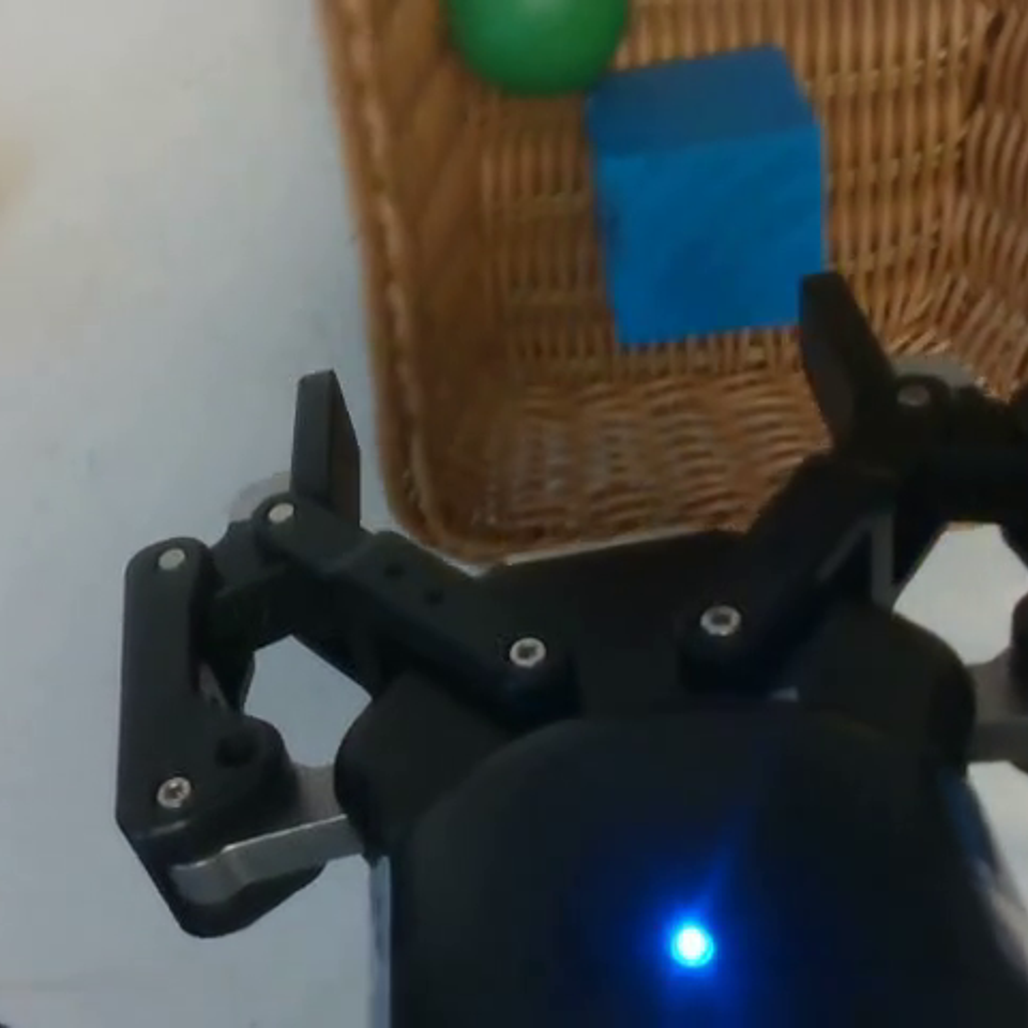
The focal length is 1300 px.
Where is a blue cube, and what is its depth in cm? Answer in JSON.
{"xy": [712, 140], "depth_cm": 28.6}
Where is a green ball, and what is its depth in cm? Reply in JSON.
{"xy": [540, 48], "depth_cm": 28.4}
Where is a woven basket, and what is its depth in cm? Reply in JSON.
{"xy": [530, 433], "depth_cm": 39.0}
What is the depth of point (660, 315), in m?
0.312
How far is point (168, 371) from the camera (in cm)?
41.5
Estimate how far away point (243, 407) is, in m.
0.424
